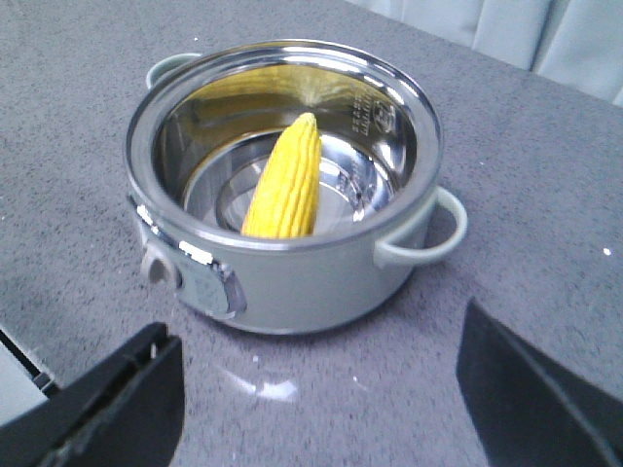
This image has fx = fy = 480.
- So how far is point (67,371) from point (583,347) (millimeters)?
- 414 millimeters
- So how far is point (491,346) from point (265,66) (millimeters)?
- 381 millimeters
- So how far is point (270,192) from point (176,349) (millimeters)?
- 269 millimeters
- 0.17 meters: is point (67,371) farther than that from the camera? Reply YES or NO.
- YES
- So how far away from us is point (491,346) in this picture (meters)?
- 0.097 meters
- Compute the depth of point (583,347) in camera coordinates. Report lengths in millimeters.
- 393 millimeters
